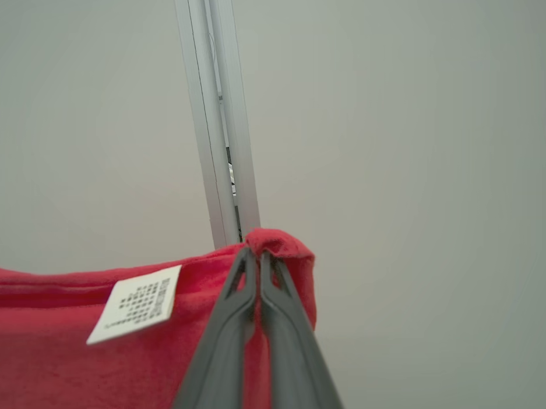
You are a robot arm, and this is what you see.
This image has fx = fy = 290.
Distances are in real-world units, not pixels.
Input: Could you work out the distance between point x=49, y=172 and point x=171, y=224?
Output: 0.21 meters.
Input: So is the metal post at x=219, y=142 further from the camera than 0.2 meters, would you say? Answer yes or no. Don't guess: give "None" if it isn't shown.
Output: Yes.
